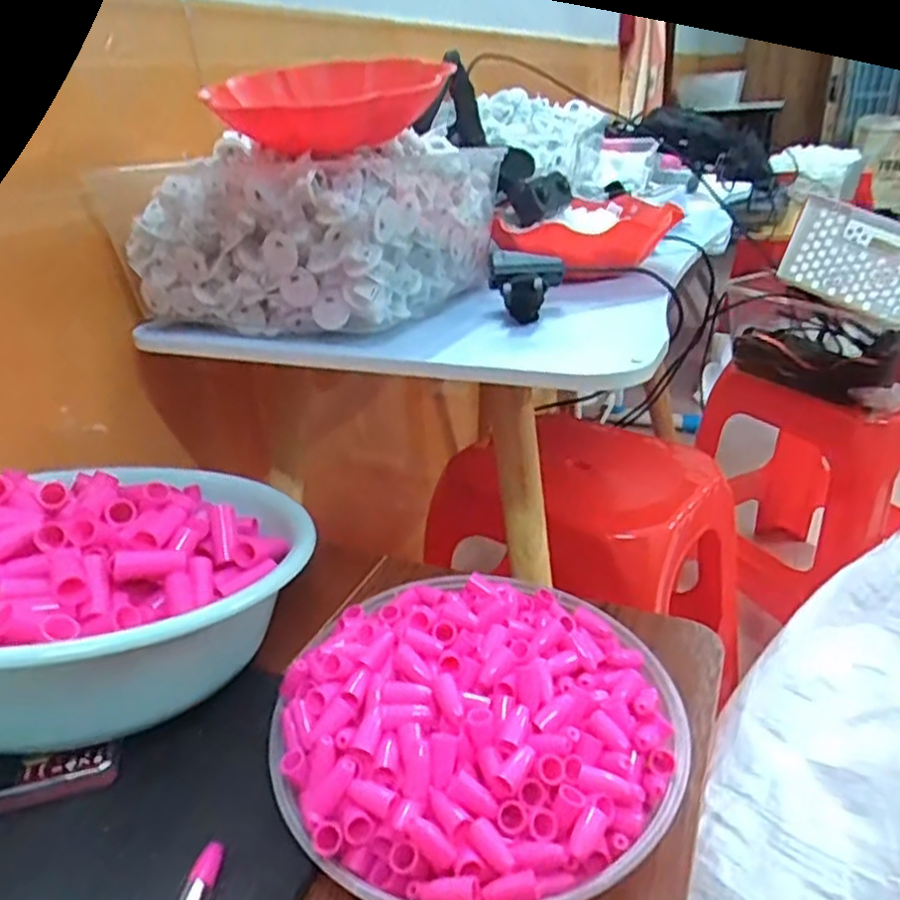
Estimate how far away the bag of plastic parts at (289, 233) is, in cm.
69.2
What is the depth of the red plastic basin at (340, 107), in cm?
57.9
